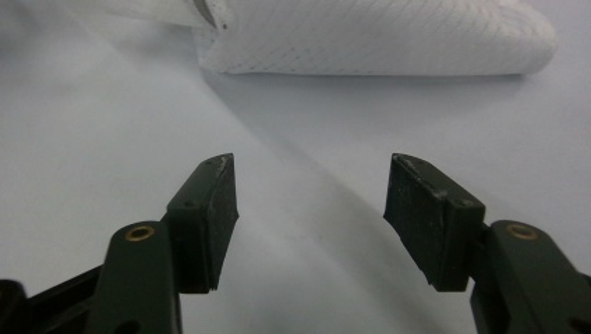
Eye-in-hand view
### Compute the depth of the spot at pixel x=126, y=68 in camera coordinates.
approximately 19.9 centimeters

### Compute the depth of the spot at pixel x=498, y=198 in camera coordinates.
approximately 12.5 centimeters

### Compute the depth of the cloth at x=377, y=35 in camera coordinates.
approximately 13.0 centimeters

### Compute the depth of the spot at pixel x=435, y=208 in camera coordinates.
approximately 7.3 centimeters

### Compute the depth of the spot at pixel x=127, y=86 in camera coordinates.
approximately 19.1 centimeters

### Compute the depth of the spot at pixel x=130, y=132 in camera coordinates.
approximately 17.4 centimeters

